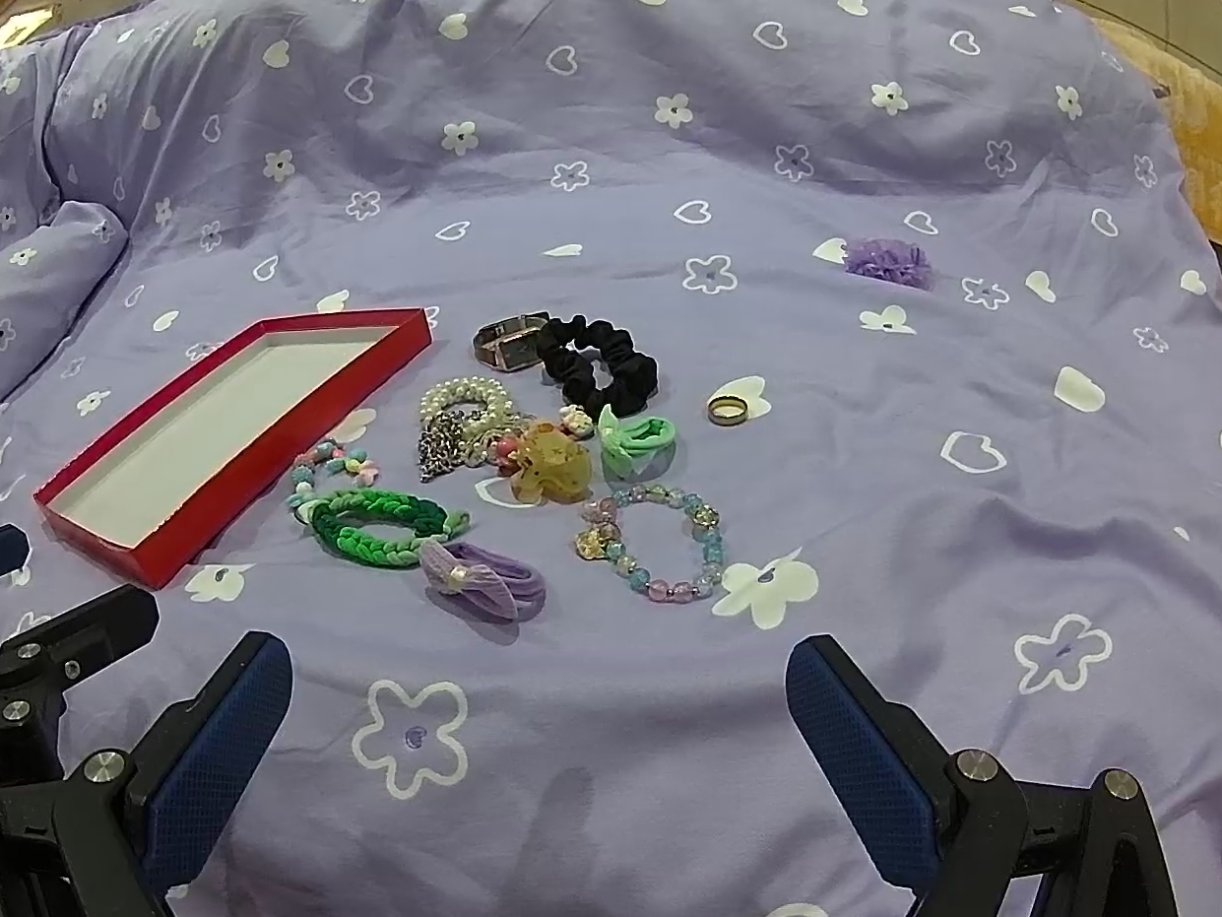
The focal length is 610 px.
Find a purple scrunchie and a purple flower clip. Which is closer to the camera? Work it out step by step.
Purple scrunchie: at (497, 585), depth ≈ 21.2 cm
Purple flower clip: at (885, 260), depth ≈ 39.1 cm
Comparison: 21.2 < 39.1
Answer: purple scrunchie
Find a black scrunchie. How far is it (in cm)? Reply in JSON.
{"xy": [633, 376], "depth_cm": 33.9}
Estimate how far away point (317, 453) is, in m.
0.35
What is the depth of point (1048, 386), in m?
0.28
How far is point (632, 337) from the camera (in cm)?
40.4
